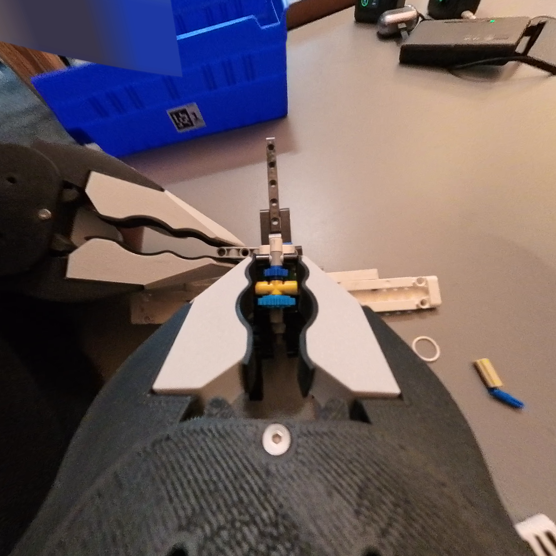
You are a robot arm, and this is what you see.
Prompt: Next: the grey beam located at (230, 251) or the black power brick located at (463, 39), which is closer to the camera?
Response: The grey beam.

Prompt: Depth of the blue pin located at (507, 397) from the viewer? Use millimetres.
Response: 139 mm.

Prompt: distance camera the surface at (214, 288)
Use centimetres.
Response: 10 cm.

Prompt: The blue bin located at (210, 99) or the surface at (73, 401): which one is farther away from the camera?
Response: The blue bin located at (210, 99).

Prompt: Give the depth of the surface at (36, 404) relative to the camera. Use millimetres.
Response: 138 mm.

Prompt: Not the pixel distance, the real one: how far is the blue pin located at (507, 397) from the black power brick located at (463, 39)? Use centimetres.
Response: 41 cm.

